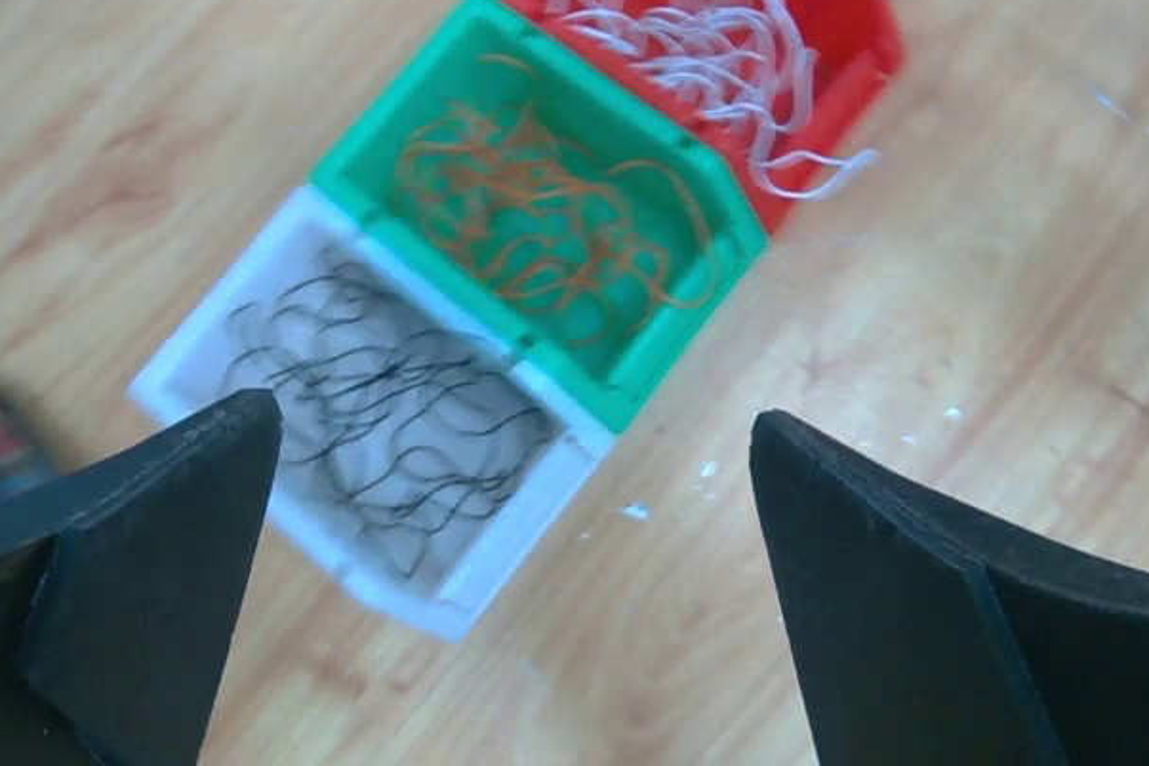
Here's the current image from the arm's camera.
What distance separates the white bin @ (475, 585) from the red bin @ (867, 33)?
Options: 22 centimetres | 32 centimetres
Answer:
32 centimetres
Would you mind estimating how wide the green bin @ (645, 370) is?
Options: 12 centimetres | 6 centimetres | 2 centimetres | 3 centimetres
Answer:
12 centimetres
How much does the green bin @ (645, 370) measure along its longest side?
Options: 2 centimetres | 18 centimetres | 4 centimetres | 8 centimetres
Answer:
18 centimetres
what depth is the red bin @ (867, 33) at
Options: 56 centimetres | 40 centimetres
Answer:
40 centimetres
